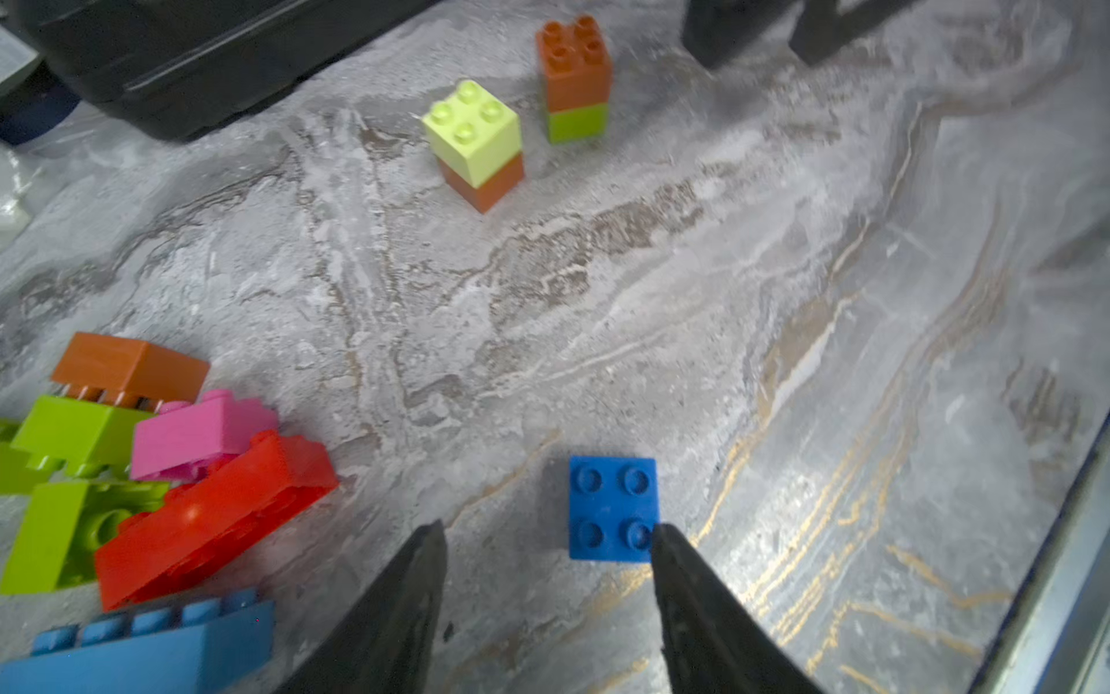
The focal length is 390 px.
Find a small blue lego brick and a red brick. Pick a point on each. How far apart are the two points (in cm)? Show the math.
Small blue lego brick: pixel (613, 508), depth: about 13.3 cm
Red brick: pixel (209, 517), depth: about 12.9 cm
Offset in the image plane: about 13.5 cm
Depth offset = 13.3 - 12.9 = 0.4 cm
Total distance = sqrt(offset in the image plane^2 + depth offset^2) = sqrt(13.5^2 + 0.4^2) = 13.5 cm
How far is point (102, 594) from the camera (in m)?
0.123
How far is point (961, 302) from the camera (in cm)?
17.2
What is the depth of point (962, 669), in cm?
13.0
